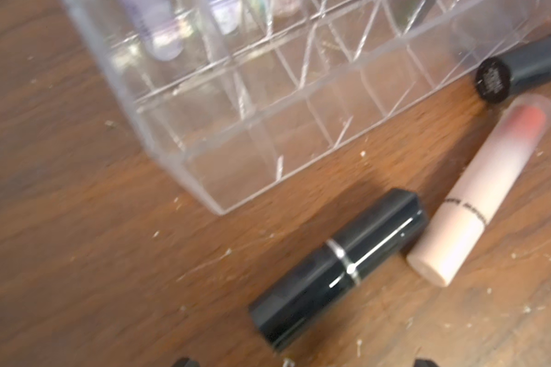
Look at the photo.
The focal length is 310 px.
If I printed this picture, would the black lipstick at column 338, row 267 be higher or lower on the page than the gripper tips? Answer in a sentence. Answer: In the picture, the black lipstick at column 338, row 267 appears higher than the gripper tips.
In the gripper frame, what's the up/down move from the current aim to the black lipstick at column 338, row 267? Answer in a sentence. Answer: In the tool frame, the up-or-down offset from the tool line to the black lipstick at column 338, row 267 is 12 millimetres up.
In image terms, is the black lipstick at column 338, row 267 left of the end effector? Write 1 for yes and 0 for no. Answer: 0
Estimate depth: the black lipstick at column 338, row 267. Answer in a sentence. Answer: Measured from the camera, the black lipstick at column 338, row 267 is 116 millimetres away.
